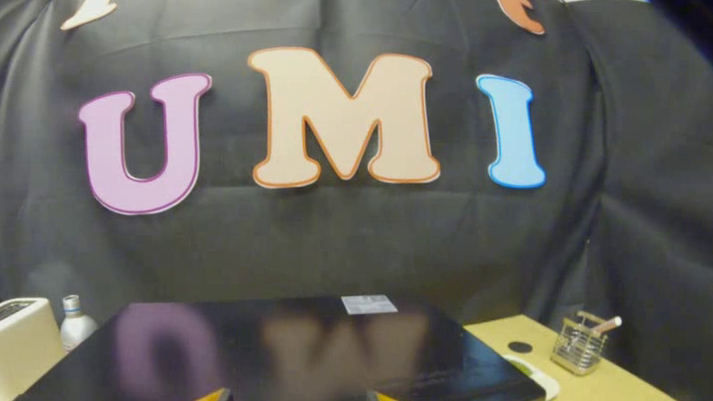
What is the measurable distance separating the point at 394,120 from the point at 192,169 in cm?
38.8

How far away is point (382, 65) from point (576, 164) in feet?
1.95

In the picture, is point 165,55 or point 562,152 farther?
point 562,152

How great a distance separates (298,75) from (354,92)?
0.11 meters

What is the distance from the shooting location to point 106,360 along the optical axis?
144 millimetres

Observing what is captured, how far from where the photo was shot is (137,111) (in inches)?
20.35

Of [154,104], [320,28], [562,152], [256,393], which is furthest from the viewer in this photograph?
[562,152]

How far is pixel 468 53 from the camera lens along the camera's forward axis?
0.67m

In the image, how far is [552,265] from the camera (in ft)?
2.40

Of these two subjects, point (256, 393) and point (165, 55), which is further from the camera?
point (165, 55)

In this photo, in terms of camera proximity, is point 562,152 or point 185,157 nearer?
point 185,157

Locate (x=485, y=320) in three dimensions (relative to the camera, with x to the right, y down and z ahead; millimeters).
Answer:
(312, 299, 673)

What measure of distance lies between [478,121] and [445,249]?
0.33 metres

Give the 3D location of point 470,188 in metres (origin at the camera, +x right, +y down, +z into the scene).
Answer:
(0.239, -0.039, 0.662)

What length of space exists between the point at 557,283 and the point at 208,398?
903mm

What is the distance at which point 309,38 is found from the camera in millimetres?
585

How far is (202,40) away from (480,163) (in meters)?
0.64

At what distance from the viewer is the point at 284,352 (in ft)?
0.62

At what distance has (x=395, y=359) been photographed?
186mm

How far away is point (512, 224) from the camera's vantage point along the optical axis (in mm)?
690

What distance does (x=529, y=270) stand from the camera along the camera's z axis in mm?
706

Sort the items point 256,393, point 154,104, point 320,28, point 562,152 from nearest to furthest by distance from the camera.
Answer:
point 256,393 < point 154,104 < point 320,28 < point 562,152

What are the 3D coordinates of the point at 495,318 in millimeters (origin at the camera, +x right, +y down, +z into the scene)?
(342, 298, 681)
